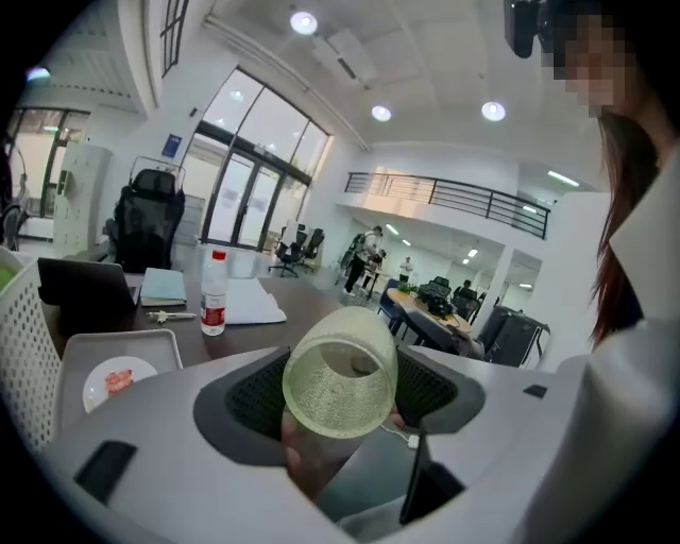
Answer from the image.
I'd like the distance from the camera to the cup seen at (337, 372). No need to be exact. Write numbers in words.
Nine centimetres
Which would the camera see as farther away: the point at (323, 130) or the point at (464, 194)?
The point at (323, 130)
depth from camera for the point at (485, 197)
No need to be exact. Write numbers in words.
Two hundred ninety-four centimetres
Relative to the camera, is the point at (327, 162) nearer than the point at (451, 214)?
No
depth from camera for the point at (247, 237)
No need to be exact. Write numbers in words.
Three hundred ninety centimetres
